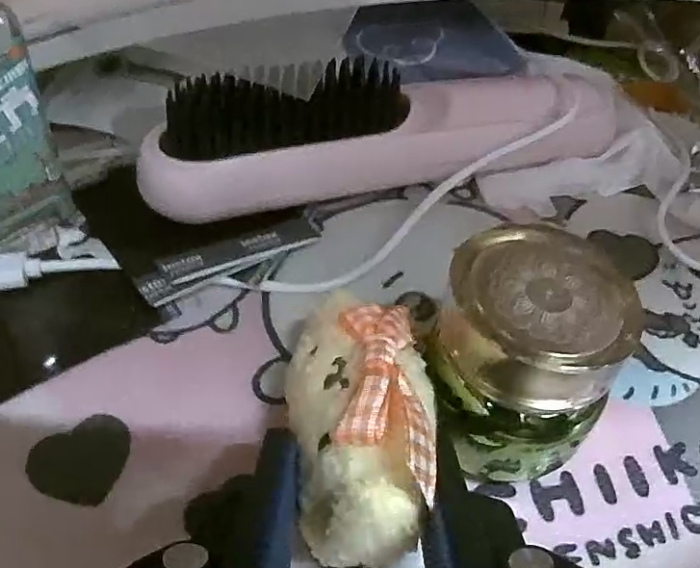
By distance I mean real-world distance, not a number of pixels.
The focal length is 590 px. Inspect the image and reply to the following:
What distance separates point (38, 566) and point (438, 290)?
0.138 m

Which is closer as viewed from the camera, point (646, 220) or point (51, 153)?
point (51, 153)

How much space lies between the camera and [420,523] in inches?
3.89

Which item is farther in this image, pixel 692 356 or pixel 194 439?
pixel 692 356

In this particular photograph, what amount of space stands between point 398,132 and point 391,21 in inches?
3.34

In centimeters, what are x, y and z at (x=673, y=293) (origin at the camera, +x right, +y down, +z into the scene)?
(11.5, 0.3, 18.8)

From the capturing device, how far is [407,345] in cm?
12.1

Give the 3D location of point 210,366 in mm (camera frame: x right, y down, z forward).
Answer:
(-38, 22, 157)

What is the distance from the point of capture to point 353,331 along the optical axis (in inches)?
4.81

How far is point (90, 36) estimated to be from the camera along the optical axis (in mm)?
193

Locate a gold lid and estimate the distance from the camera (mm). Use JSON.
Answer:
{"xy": [533, 353], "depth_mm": 108}

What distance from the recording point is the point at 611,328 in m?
0.113

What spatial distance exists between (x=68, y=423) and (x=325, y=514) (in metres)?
0.078

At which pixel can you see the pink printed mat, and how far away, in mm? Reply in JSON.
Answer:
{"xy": [108, 541], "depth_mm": 120}

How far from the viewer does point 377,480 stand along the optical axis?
0.327 feet

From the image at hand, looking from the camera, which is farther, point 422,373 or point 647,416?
point 647,416

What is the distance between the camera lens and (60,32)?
0.190m

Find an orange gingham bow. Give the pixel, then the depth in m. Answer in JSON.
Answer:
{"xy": [361, 410], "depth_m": 0.108}

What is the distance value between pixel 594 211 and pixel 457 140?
62mm

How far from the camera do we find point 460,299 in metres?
0.116
